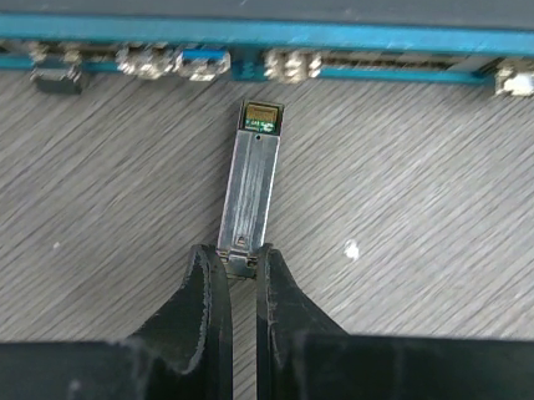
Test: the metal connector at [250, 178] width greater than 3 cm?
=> no
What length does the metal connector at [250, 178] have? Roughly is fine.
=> That's around 5 cm.
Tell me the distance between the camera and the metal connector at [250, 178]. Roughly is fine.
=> 15 cm from the camera.
